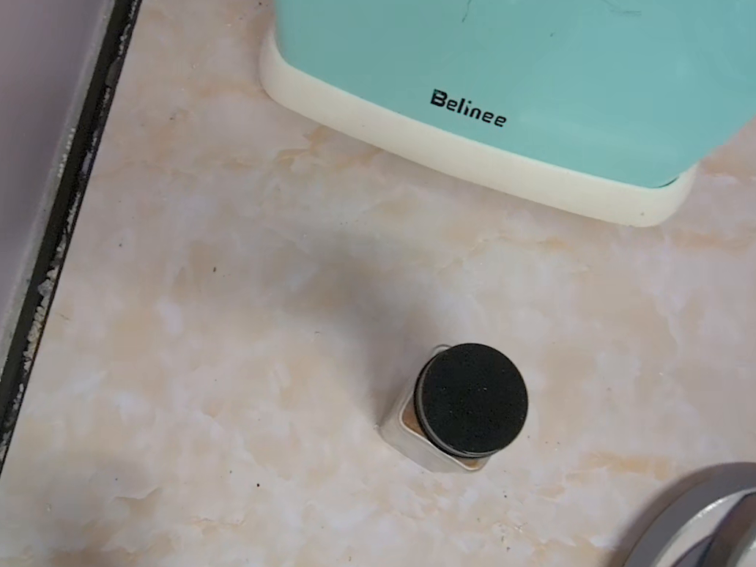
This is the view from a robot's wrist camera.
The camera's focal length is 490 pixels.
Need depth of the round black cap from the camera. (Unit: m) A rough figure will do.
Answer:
0.19
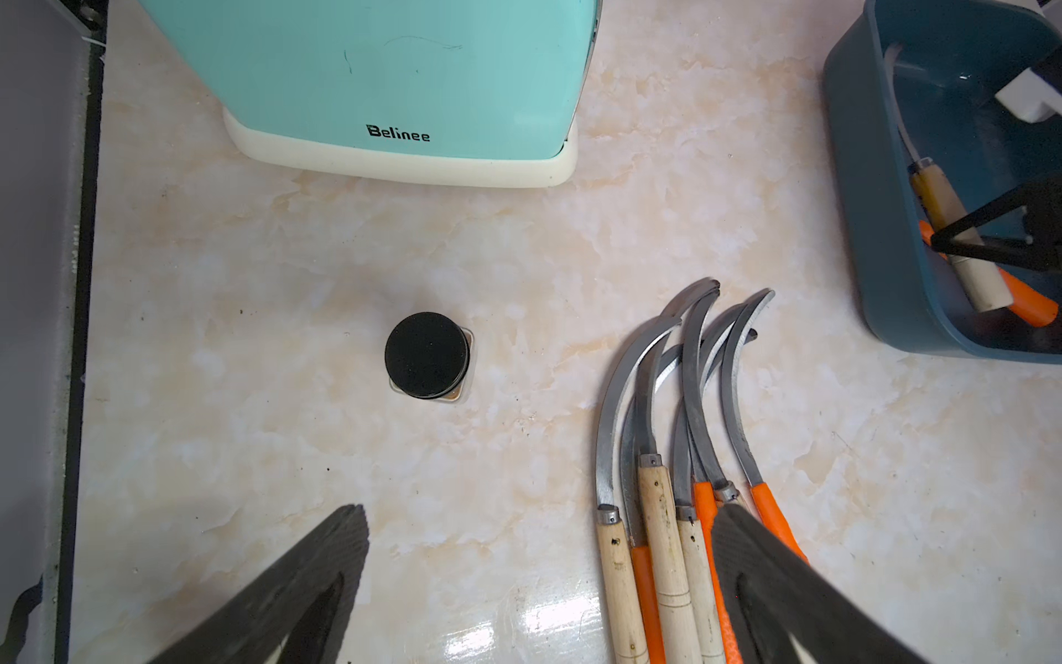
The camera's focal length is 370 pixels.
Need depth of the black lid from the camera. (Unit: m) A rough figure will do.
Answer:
0.19
